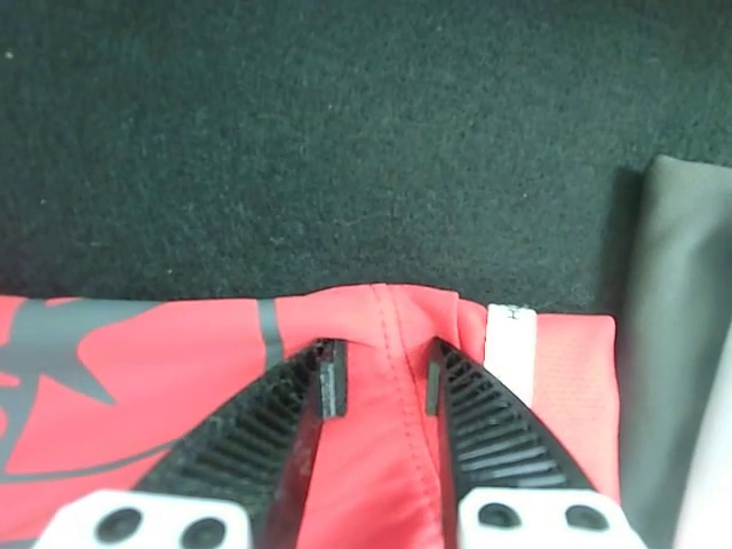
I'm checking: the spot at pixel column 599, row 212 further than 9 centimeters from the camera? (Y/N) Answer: Y
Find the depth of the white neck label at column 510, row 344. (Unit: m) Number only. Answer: 0.121
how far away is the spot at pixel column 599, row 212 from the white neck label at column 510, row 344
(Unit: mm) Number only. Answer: 40
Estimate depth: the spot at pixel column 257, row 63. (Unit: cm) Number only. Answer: 12.3
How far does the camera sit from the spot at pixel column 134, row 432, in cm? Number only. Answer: 12.0
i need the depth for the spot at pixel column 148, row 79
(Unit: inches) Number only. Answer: 4.8
